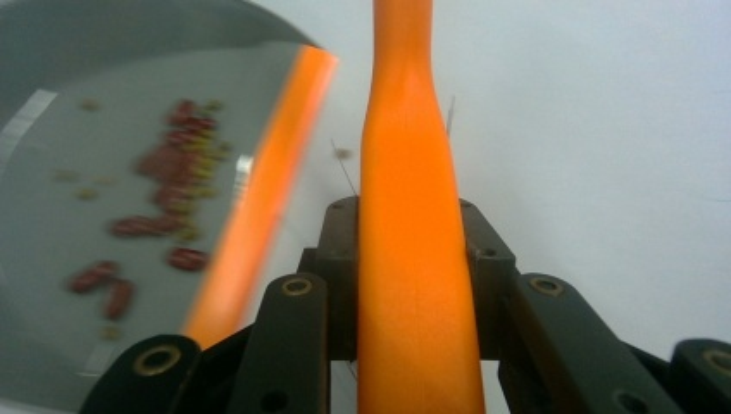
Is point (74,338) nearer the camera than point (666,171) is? yes
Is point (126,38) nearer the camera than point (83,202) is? no
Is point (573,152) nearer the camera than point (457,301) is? no
